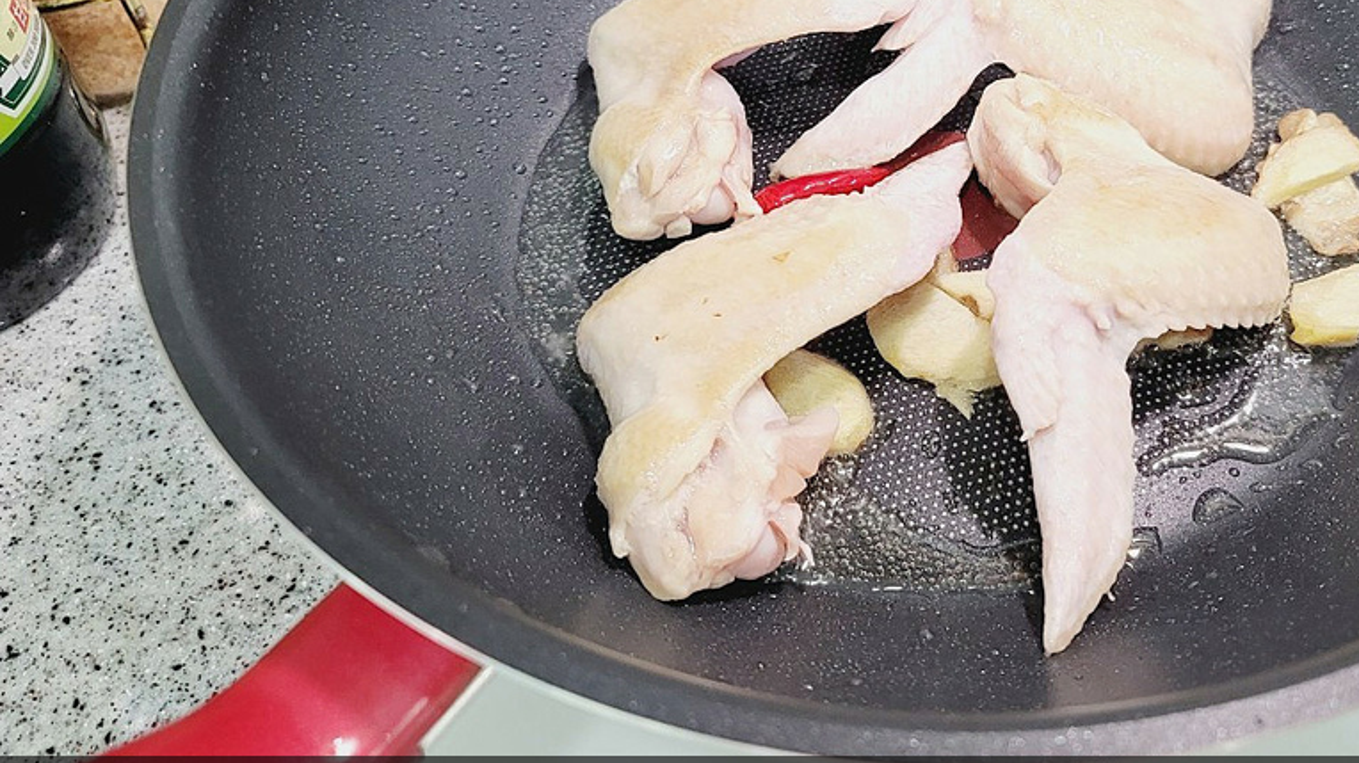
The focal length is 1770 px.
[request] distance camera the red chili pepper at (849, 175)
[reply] 41 centimeters or so.
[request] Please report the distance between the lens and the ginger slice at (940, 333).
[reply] The ginger slice at (940, 333) sits about 38 centimeters away.
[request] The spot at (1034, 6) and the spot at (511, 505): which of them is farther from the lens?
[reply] That's the spot at (1034, 6).
